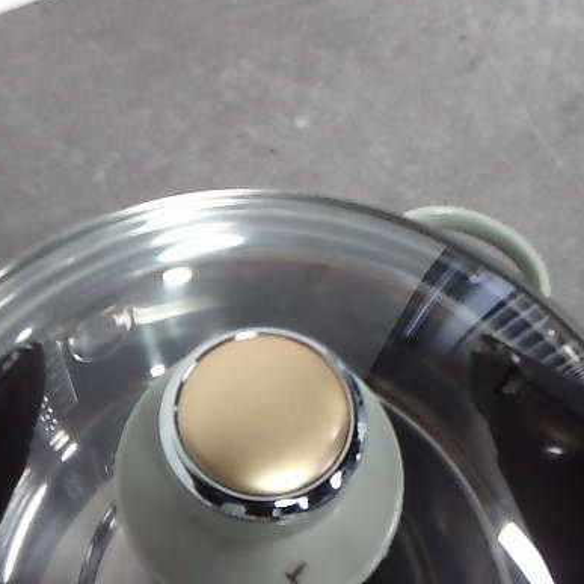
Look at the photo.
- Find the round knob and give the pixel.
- <261, 423>
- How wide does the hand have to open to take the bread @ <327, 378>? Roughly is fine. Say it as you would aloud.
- bread not found
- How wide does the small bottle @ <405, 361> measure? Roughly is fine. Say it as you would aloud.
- not in the image
